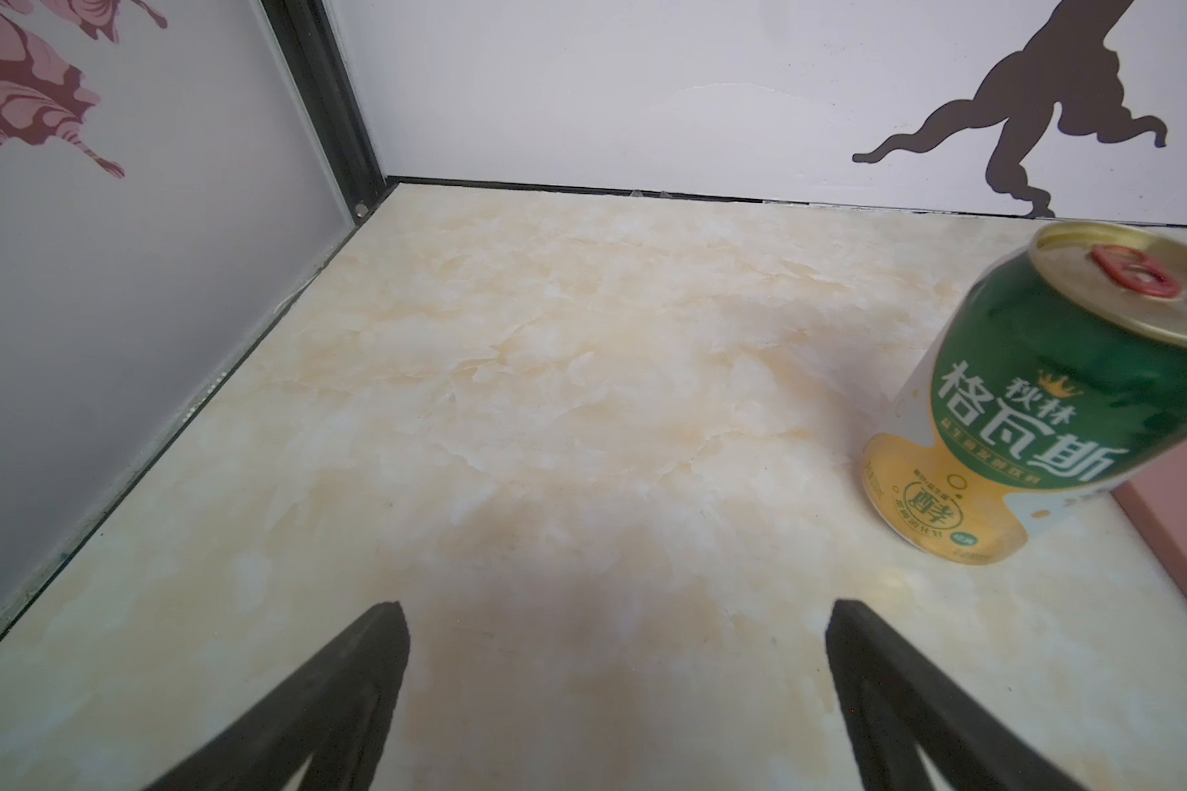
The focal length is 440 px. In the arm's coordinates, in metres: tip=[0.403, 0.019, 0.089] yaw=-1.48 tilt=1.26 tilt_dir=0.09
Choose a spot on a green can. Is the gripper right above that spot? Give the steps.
Green can: pixel (1079, 366)
Spot straight below the gripper: (610, 711)
Gap right in the image ≈ 0.124 m
Gap up in the image ≈ 0.054 m
Image right, in the arm's axes = (cos(yaw), sin(yaw)) = (cos(-1.48), sin(-1.48)) = (0.091, -0.996)
Image up, in the arm's axes = (-sin(yaw), cos(yaw)) = (0.996, 0.091)
Move = gap right * image right + gap up * image up = 0.124 * (0.091, -0.996) + 0.054 * (0.996, 0.091) = (0.065, -0.119) m
New position = tip + move = (0.403, 0.019) + (0.065, -0.119) = (0.468, -0.100) m
Distance to move = sqrt(0.065^2 + (-0.119)^2) = 0.136 m
Lined up (within 0.02 m)? 0.136 >= 0.02, so no
